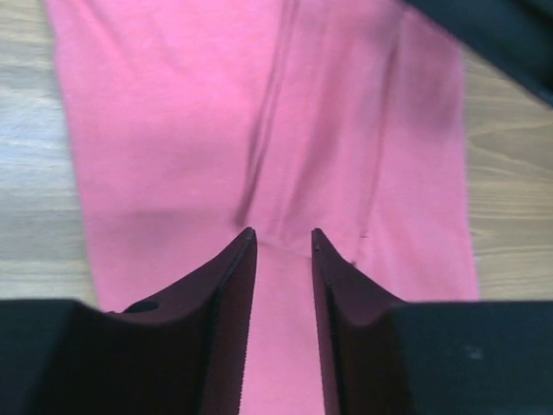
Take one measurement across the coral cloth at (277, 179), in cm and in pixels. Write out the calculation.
Physical span ≈ 24.8 cm
Edges: (79, 192), (464, 167)
Span in pixels = √((464 - 79)² + (192 - 167)²) = 386 px
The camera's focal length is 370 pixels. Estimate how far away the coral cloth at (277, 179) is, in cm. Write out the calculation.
Distance = focal length · physical span / span in pixels = 370 · 24.8 / 386 = 23.8 cm
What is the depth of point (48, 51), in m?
0.176
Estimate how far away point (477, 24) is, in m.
0.139
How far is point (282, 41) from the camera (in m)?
0.218
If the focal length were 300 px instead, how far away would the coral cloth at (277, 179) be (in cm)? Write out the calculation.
Distance = focal length · physical span / span in pixels = 300 · 24.8 / 386 = 19.3 cm
